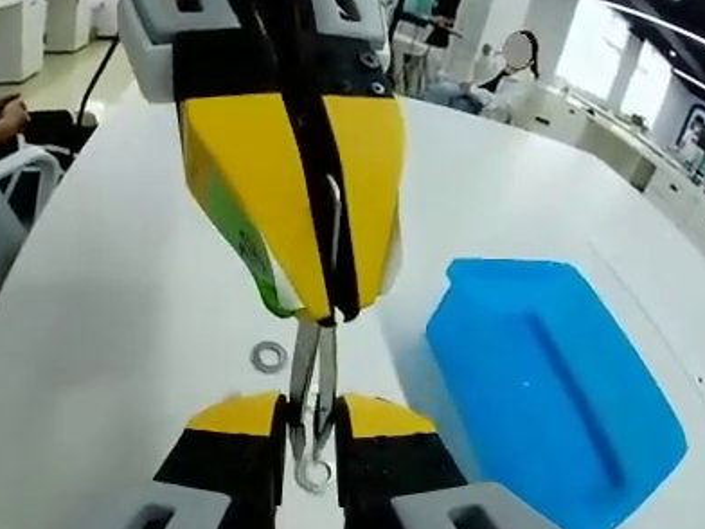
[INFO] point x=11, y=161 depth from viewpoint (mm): 418
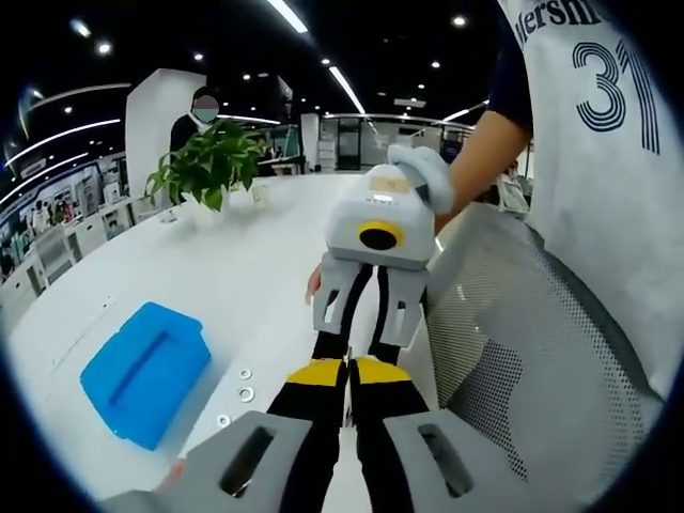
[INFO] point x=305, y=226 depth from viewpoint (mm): 620
